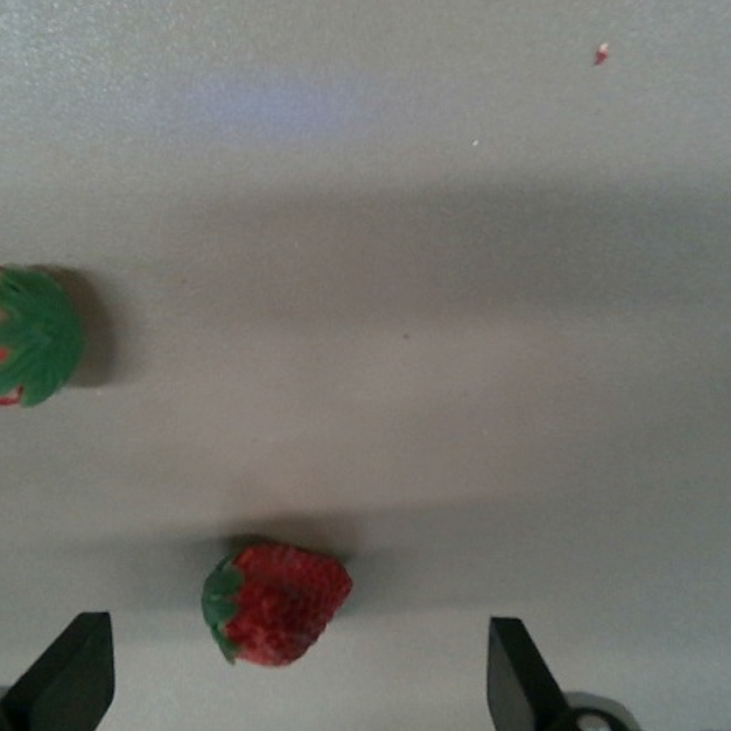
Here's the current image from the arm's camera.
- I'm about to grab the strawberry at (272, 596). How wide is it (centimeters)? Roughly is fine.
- 3 cm
